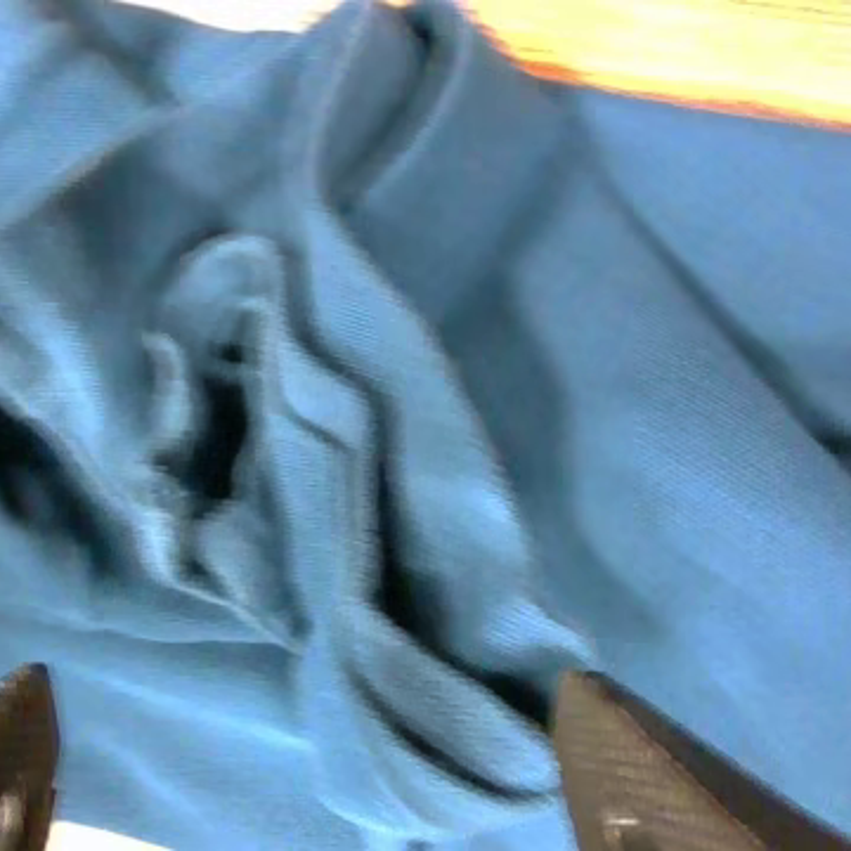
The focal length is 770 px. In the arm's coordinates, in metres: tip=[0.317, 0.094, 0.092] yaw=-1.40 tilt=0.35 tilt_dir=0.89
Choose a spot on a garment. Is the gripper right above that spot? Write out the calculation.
Garment: pixel (322, 379)
Where the gripper would land: (394, 552)
Gap right in the picture ~ -0.016 m
Gap up in the picture ~ 0.033 m
Picture right, in the arm's axes = (cos(yaw), sin(yaw)) = (cos(-1.40), sin(-1.40)) = (0.170, -0.985)
Picture up, in the arm's axes = (-sin(yaw), cos(yaw)) = (0.985, 0.170)
Move = gap right * picture right + gap up * picture up = -0.016 * (0.170, -0.985) + 0.033 * (0.985, 0.170) = (0.030, 0.021) m
New position = tip + move = (0.317, 0.094) + (0.030, 0.021) = (0.347, 0.115) m
Distance to move = sqrt(0.030**2 + 0.021**2) = 0.037 m
Lined up (within 0.02 m)? 0.037 >= 0.02, so no
